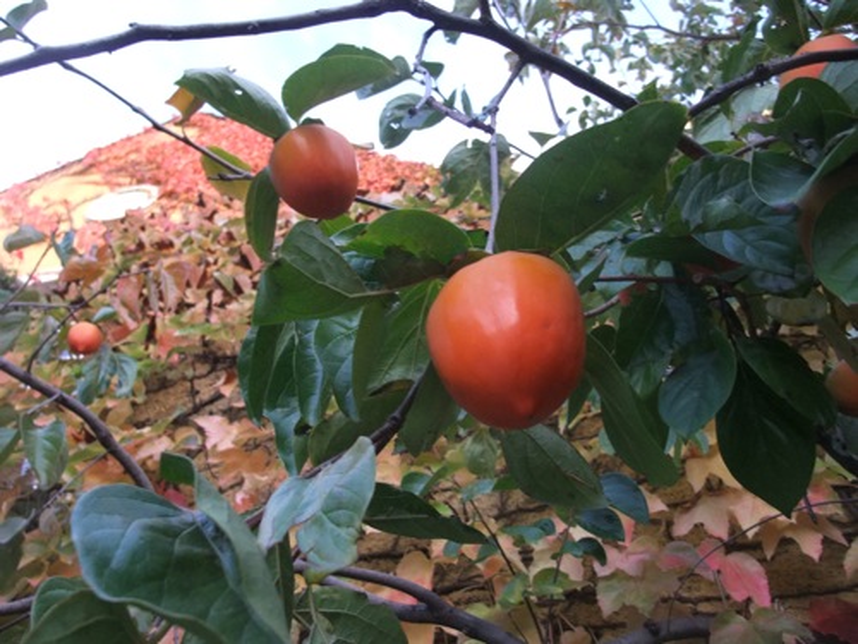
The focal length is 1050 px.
Q1. What's the camera depth reading for the small unripe persimmon at <314, 170>? Reply in plain English.
A1. About 67.1 centimeters.

Q2. Which sits further from the lens, the green leaf at <589, 179> or the spot at <296, 447>? Reply in plain English.
A2. My answer is the spot at <296, 447>.

Q3. What is the distance between the camera and the persimmon at <508, 339>? Reply in plain English.
A3. Approximately 43.8 centimeters.

Q4. Give me the range from the camera to the spot at <344, 292>. Reply in plain English.
A4. That's 47.3 centimeters.

Q5. I'm checking: the spot at <549, 466> further than 27 centimeters from the camera? (Y/N)
A5. Y

Q6. depth from camera for the spot at <788, 469>
Reply in plain English.
A6. Estimated at 58.5 centimeters.

